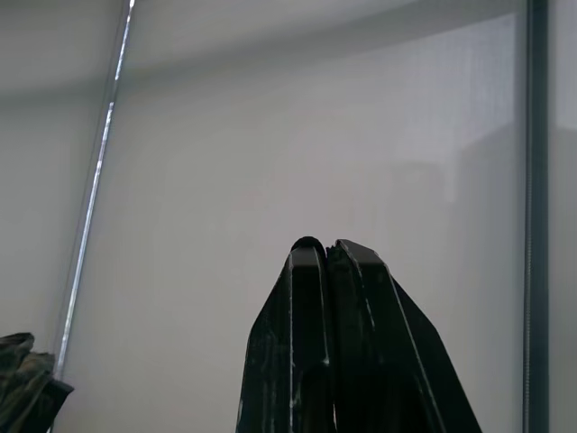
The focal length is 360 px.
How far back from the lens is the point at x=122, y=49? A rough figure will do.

89 cm

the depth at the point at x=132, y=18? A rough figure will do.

91 cm

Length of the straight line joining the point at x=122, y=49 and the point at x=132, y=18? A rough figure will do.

9 cm

